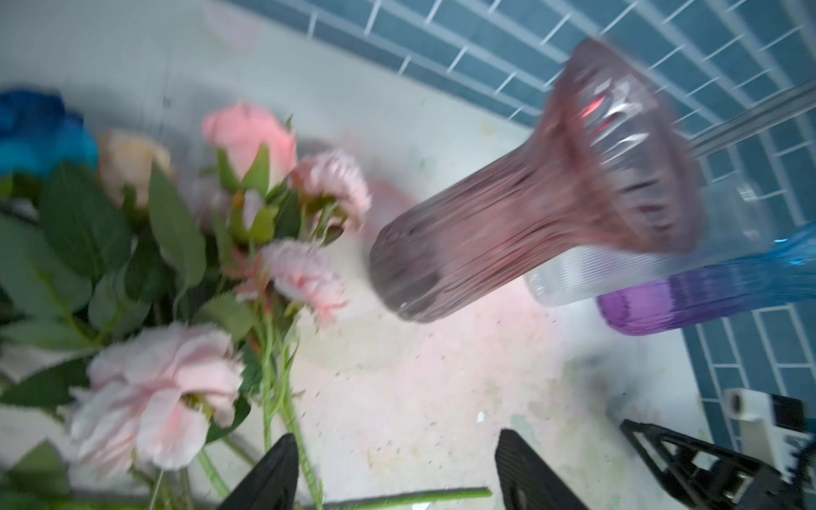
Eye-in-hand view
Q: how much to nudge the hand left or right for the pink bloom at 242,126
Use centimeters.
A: For the pink bloom at 242,126: 11.4 centimeters left.
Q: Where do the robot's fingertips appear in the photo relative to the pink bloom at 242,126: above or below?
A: The robot's fingertips appear below the pink bloom at 242,126 in the photo.
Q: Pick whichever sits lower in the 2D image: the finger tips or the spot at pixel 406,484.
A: In the 2D image, the spot at pixel 406,484 appears lower than the finger tips.
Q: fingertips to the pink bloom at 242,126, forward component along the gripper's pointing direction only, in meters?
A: Around 0.168 meters forward.
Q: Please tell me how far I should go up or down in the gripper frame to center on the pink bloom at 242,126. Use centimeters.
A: Shift 8.3 centimeters up.
